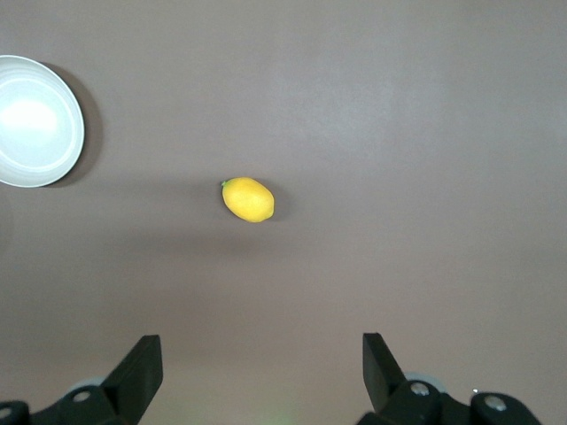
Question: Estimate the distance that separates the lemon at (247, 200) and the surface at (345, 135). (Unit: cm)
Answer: Best guess: 19.3 centimetres.

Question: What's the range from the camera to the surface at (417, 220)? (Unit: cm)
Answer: That's 59.1 centimetres.

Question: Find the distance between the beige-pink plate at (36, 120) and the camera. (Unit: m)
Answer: 0.549 metres.

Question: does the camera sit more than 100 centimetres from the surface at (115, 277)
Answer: no

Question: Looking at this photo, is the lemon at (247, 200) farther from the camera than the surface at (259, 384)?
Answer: no

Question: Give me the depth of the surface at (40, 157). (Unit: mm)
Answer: The surface at (40, 157) sits about 559 millimetres away.

